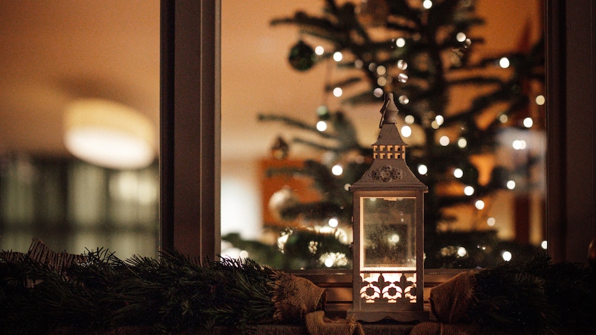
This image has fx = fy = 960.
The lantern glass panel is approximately 0.1 m in width.
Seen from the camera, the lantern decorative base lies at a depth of 1.6 m.
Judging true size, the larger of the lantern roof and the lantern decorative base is the lantern roof.
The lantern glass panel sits 1.7 m from the camera.
